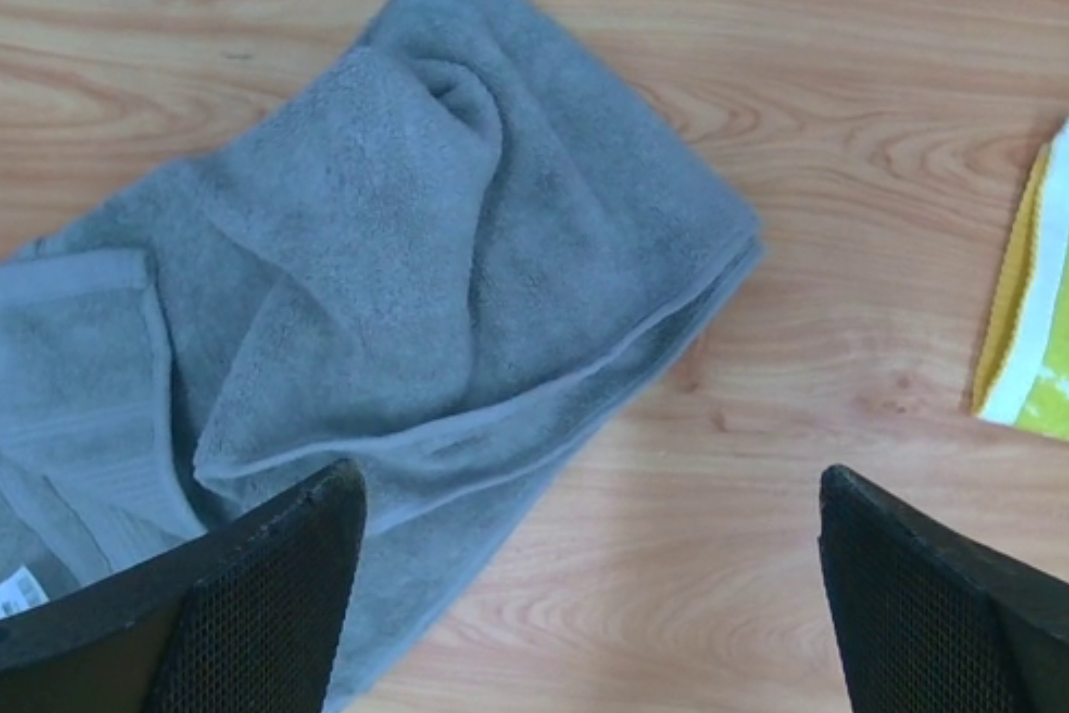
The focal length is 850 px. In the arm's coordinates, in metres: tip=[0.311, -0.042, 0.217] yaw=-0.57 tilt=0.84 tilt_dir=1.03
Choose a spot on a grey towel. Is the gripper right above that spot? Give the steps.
Grey towel: at (420, 277)
Where the gripper would land: (606, 412)
Error right in the picture ≈ -0.063 m
Error up in the picture ≈ 0.048 m
Picture right, in the arm's axes = (cos(yaw), sin(yaw)) = (cos(-0.57), sin(-0.57)) = (0.842, -0.540)
Picture up, in the arm's axes = (-sin(yaw), cos(yaw)) = (0.540, 0.842)
Move = error right × picture right + error up × picture up = -0.063 × (0.842, -0.540) + 0.048 × (0.540, 0.842) = (-0.027, 0.074) m
Target = tip + move = (0.311, -0.042) + (-0.027, 0.074) = (0.284, 0.032) m
Length of the move = √((-0.027)² + 0.074²) = 0.079 m
Lined up (within 0.02 m)? 0.079 ≥ 0.02, so no
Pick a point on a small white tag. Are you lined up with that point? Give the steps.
Small white tag: at (20, 592)
Where the gripper would land: (606, 412)
Error right in the picture ≈ -0.248 m
Error up in the picture ≈ -0.080 m
Picture right, in the arm's axes = (cos(yaw), sin(yaw)) = (cos(-0.57), sin(-0.57)) = (0.842, -0.540)
Picture up, in the arm's axes = (-sin(yaw), cos(yaw)) = (0.540, 0.842)
Move = error right × picture right + error up × picture up = -0.248 × (0.842, -0.540) + (-0.080) × (0.540, 0.842) = (-0.252, 0.067) m
Target = tip + move = (0.311, -0.042) + (-0.252, 0.067) = (0.059, 0.025) m
Length of the move = √((-0.252)² + 0.067²) = 0.261 m
Lined up (within 0.02 m)? 0.261 ≥ 0.02, so no
